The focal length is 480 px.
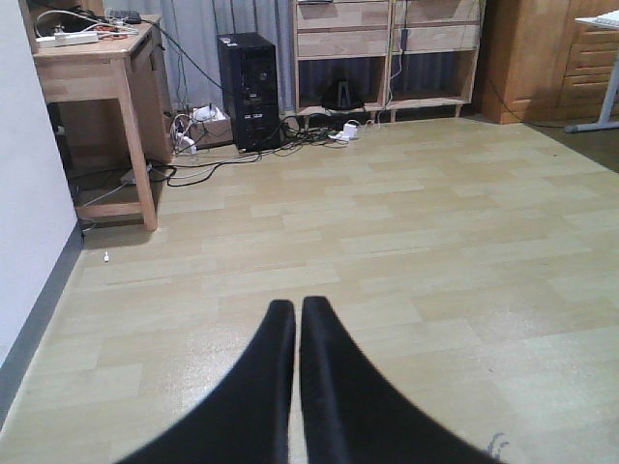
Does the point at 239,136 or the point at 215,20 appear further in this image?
the point at 215,20

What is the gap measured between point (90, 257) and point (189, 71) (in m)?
1.68

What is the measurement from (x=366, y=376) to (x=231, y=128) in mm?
2830

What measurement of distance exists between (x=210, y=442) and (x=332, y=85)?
10.415 feet

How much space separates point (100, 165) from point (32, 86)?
1.08 m

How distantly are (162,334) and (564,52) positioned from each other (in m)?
2.82

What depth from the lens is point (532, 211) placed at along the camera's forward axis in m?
2.04

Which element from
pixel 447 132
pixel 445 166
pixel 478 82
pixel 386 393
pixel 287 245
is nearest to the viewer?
pixel 386 393

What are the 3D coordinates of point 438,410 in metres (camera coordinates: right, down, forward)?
(0.339, 0.482, 1.168)

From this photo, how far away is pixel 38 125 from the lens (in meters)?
1.57

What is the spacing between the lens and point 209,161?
8.749ft

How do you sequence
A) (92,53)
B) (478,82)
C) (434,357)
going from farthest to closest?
(478,82), (92,53), (434,357)

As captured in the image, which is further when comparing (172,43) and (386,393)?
(172,43)

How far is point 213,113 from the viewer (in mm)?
2848

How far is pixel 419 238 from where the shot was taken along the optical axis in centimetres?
187.4

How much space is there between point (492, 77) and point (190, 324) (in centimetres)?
256.7

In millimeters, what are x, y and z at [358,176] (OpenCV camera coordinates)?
(304, -181, 2429)

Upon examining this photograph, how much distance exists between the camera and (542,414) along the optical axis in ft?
3.77

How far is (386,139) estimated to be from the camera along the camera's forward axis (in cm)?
289.5

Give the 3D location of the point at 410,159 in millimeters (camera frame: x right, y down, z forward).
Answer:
(612, -290, 2612)

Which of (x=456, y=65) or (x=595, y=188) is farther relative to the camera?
(x=456, y=65)

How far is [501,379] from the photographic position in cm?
124.6

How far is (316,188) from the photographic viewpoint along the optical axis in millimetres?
2322
